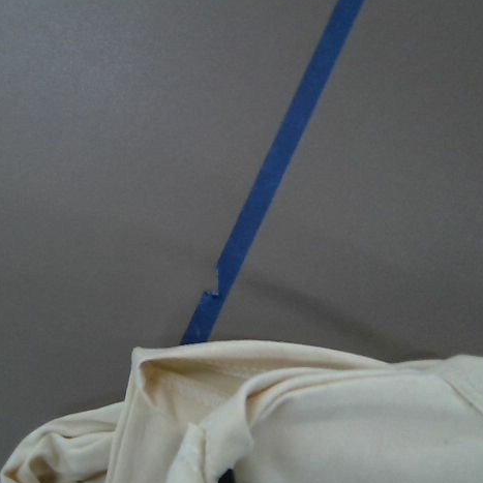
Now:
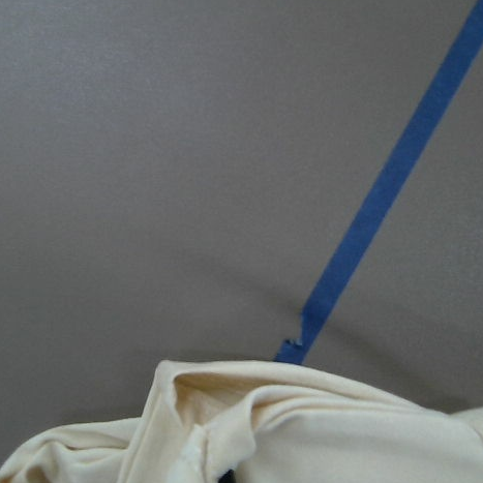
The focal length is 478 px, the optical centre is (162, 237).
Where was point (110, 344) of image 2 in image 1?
[51, 311]
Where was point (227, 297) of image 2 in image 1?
[150, 258]
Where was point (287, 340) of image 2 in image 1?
[205, 292]
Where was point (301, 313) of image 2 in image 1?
[216, 267]
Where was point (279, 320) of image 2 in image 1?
[198, 274]
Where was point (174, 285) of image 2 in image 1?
[103, 253]
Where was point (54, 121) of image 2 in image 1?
out of view
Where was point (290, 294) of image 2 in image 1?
[205, 250]
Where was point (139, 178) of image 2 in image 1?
[64, 159]
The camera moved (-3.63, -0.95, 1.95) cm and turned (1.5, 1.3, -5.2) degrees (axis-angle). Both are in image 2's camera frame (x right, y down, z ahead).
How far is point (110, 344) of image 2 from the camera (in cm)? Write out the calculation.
In image 1: (51, 311)
Lens distortion: small
With the camera's turn undone = (51, 311) rotated by (-1.5, -1.3, 5.2) degrees = (32, 313)
Shift in x = 32 − 110 = -78 px
Pixels from centre = 32 − 162 = -130 px
Depth = (focal length × move right − pixels from centre × move ahead) ÷ shift = (478 × (-3.63) − (-130) × 1.95) ÷ (-78) = (-1735.14 − (-253.5)) ÷ (-78) = -1481.64 ÷ (-78) = 19.0 cm
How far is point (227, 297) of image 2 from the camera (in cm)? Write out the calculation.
In image 1: (150, 258)
Lens distortion: small
With the camera's turn undone = (150, 258) rotated by (-1.5, -1.3, 5.2) degrees = (137, 269)
Shift in x = 137 − 227 = -90 px
Pixels from centre = 137 − 162 = -25 px
Depth = (focal length × move right − pixels from centre × move ahead) ÷ shift = (478 × (-3.63) − (-25) × 1.95) ÷ (-90) = (-1735.14 − (-48.75)) ÷ (-90) = -1686.39 ÷ (-90) = 18.7 cm
